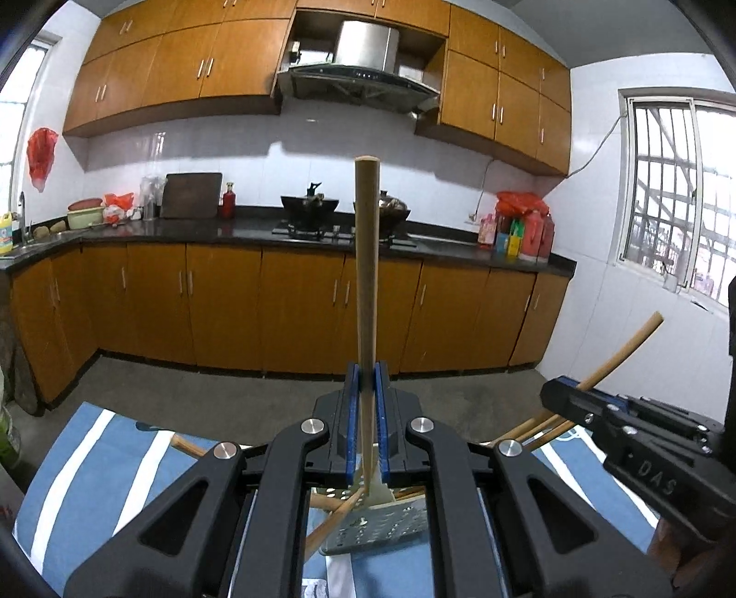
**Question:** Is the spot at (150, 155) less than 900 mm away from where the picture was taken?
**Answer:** no

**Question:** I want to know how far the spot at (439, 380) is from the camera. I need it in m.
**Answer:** about 1.643 m

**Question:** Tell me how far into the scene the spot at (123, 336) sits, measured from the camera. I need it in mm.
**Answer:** about 1154 mm

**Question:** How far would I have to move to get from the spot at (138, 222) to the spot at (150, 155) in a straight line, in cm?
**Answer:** about 50.2 cm

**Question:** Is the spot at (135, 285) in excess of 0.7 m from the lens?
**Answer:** yes

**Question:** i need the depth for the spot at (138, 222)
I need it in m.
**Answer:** about 1.271 m

